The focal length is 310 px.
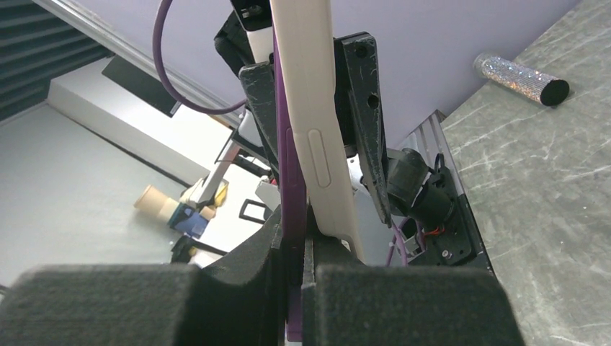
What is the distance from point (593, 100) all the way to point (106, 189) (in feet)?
10.786

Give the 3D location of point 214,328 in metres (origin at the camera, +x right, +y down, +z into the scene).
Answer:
(-0.012, 0.020, 0.039)

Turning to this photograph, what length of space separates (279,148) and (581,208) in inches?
15.42

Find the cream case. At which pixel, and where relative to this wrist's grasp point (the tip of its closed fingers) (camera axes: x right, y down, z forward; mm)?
[312,107], offset (6, -35, -68)

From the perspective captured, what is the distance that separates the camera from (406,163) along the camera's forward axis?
1.456ft

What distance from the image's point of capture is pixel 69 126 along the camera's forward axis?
9.780 ft

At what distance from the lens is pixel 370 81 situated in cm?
20.7

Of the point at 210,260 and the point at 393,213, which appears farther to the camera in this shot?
the point at 210,260

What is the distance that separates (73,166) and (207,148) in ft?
3.877

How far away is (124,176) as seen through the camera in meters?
2.975

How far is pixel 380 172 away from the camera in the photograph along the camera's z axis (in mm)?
199

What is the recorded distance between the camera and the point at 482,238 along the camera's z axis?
1.394 feet

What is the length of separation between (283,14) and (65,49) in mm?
3796

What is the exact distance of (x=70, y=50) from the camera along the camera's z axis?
2.947 metres

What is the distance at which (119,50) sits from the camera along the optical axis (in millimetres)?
696

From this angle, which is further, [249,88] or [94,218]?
[94,218]

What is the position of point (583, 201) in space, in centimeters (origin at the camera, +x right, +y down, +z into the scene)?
(29.7, 3.3, 33.8)

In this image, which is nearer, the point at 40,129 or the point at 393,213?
the point at 393,213
